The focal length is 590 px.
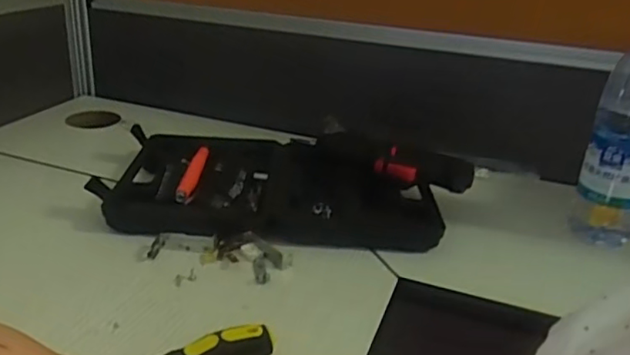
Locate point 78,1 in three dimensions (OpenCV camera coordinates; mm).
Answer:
(-367, -274, 903)

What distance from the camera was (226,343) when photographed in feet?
1.336

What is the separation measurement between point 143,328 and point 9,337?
0.761ft

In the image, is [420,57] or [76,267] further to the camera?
[420,57]

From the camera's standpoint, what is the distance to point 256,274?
53.2 cm

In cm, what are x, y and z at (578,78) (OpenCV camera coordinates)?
(30.9, -11.6, 71.8)

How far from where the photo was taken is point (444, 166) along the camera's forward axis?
0.613 meters

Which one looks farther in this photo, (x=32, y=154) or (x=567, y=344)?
(x=32, y=154)

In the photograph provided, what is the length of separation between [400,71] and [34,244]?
0.491 m

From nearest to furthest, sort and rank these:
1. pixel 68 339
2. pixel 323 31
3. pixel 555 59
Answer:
1. pixel 68 339
2. pixel 555 59
3. pixel 323 31

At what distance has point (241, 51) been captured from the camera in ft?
2.836

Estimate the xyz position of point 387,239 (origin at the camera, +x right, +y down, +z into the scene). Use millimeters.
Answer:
(70, 60, 584)

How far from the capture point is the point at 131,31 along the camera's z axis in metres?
0.908

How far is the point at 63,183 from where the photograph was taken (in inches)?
26.33

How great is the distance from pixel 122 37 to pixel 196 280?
21.64 inches

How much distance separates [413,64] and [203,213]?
354mm

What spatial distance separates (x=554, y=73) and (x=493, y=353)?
35.5cm

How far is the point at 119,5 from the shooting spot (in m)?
0.863

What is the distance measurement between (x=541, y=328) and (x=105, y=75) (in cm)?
79.4

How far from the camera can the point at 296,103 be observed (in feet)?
2.976

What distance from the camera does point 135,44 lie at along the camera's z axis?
0.929 meters

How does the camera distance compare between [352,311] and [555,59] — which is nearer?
[352,311]

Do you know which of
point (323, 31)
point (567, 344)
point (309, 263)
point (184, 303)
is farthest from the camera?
point (323, 31)
